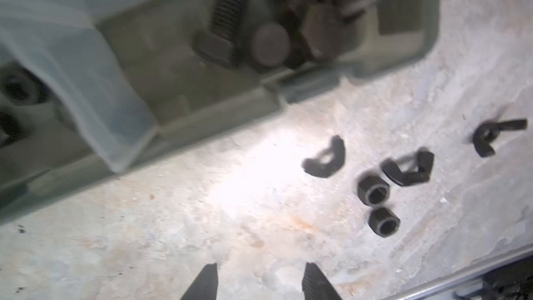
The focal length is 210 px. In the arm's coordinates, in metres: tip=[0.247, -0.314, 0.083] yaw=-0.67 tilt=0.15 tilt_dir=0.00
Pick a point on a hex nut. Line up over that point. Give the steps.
Hex nut: pixel (374, 188)
Where the gripper would land: (252, 184)
Error right in the image: about 0.098 m
Error up in the image: about -0.006 m
Image right, in the arm's axes = (cos(yaw), sin(yaw)) = (cos(-0.67), sin(-0.67)) = (0.784, -0.621)
Image up, in the arm's axes = (-sin(yaw), cos(yaw)) = (0.621, 0.784)
Move = error right * image right + error up * image up = 0.098 * (0.784, -0.621) + (-0.006) * (0.621, 0.784) = (0.073, -0.066) m
Goal = tip + move = (0.247, -0.314) + (0.073, -0.066) = (0.320, -0.380) m
Distance to move = sqrt(0.073^2 + (-0.066)^2) = 0.098 m
Already lined up (within 0.02 m)? 0.098 >= 0.02, so no
